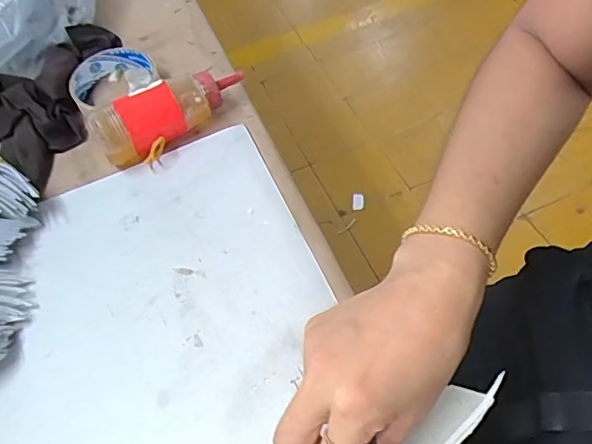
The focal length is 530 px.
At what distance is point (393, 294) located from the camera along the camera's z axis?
285 millimetres

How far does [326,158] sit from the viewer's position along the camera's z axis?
1463 mm

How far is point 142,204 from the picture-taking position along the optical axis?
1.445 ft

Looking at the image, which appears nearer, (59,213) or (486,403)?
(486,403)

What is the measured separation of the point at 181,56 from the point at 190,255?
0.253m

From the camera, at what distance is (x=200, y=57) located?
0.547 metres

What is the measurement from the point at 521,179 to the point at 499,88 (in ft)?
0.213

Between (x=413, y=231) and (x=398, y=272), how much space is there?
0.030m

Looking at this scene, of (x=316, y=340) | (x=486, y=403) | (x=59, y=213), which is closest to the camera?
(x=316, y=340)

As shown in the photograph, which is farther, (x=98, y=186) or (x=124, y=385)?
(x=98, y=186)

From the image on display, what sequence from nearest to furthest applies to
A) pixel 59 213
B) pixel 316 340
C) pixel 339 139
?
pixel 316 340
pixel 59 213
pixel 339 139

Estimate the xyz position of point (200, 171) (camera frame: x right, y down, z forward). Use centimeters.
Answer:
(-8.1, -4.3, 45.4)

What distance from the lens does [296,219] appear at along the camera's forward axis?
41.9cm

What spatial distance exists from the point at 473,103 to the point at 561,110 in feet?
0.184

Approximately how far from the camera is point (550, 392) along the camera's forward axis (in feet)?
1.082

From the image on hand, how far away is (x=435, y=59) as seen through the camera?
5.611 feet

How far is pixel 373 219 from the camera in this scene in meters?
1.334

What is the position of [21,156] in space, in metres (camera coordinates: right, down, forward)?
(-0.241, -0.058, 0.468)

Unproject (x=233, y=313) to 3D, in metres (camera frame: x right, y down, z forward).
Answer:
(-0.044, 0.065, 0.375)

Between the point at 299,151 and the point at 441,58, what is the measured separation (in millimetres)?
604

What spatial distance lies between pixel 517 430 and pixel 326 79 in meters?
1.432

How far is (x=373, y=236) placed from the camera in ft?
4.266

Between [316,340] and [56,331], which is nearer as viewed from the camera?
[316,340]
